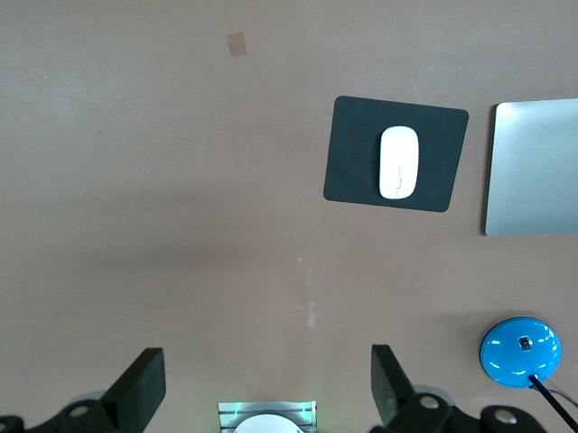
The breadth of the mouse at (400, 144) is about 6 centimetres.
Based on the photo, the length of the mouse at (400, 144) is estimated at 11 centimetres.
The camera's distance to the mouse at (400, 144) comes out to 53 centimetres.
